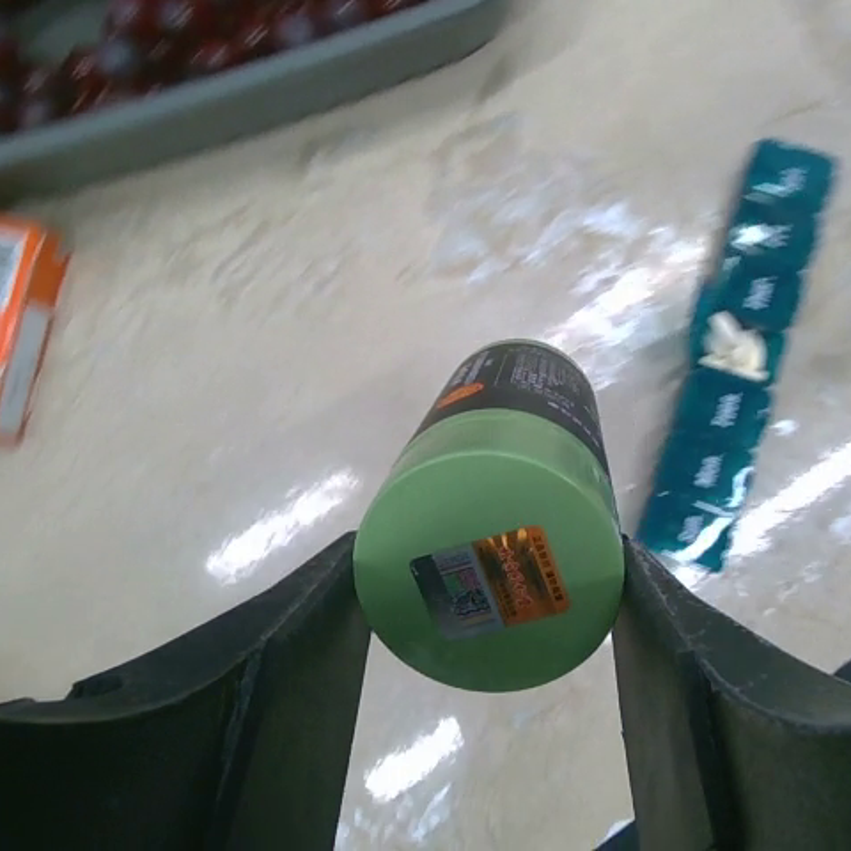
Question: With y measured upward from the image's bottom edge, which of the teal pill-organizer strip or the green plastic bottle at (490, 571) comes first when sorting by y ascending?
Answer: the green plastic bottle

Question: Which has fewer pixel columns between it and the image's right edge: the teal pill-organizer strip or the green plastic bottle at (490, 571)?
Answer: the teal pill-organizer strip

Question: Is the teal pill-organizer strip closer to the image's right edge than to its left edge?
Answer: yes

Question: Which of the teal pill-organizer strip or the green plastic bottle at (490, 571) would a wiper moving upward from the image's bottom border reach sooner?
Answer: the green plastic bottle

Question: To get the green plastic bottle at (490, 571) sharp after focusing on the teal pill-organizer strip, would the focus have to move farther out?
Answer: no

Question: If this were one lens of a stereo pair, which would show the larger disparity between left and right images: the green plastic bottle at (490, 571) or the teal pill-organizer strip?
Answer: the green plastic bottle

